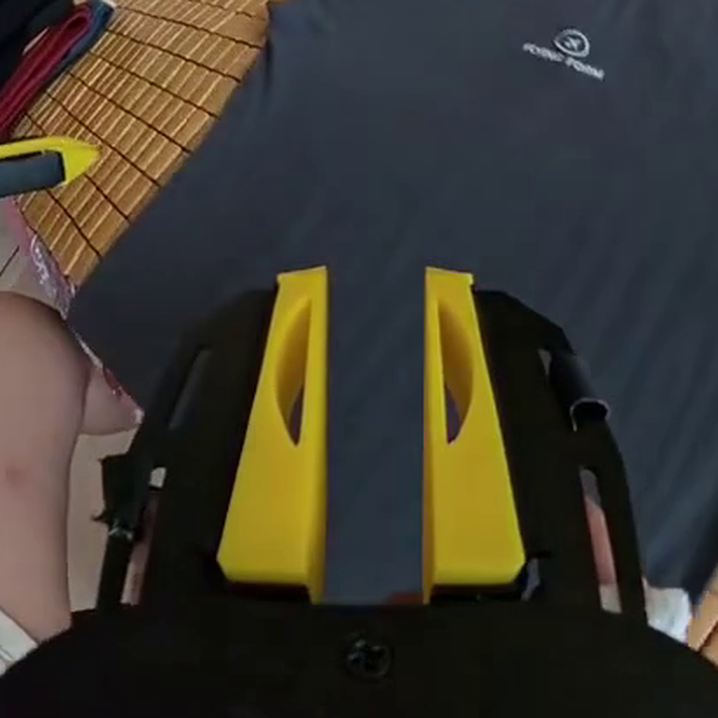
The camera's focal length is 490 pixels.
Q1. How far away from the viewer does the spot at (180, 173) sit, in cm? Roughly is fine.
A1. 36 cm

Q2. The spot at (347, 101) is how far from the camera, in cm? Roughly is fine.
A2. 34 cm

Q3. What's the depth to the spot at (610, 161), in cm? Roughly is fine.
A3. 27 cm

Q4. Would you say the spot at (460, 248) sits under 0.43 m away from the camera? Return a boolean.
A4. true

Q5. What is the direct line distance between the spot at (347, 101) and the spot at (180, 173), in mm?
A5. 149 mm

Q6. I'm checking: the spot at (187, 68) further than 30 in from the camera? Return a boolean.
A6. false

